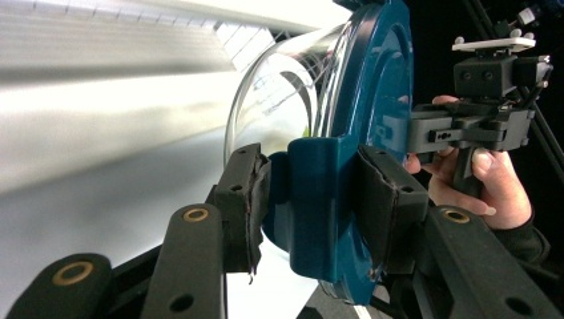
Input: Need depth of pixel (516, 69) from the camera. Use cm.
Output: about 22.3 centimetres
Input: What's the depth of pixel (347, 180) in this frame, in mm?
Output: about 99 millimetres
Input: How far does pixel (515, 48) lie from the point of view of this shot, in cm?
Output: about 23.3 centimetres
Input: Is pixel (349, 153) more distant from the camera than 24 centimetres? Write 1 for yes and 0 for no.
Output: 0
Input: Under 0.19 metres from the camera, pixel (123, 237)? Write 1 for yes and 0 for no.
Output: 0
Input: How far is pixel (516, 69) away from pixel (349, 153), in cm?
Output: about 21.4 centimetres
